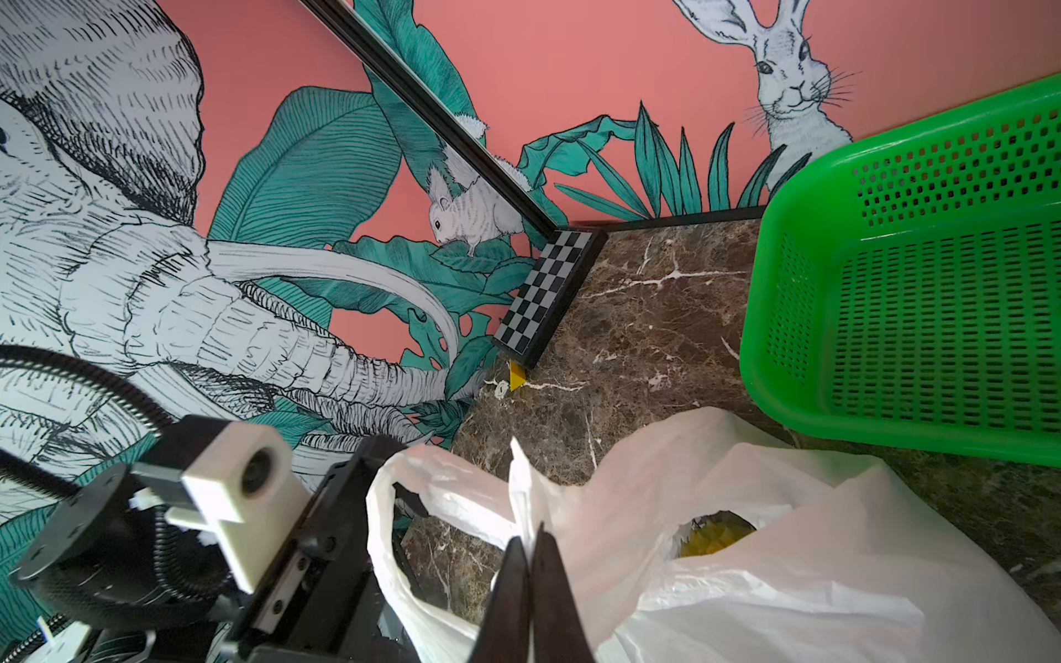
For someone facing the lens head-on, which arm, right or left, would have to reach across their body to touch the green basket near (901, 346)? right
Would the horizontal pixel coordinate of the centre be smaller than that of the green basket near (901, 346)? yes
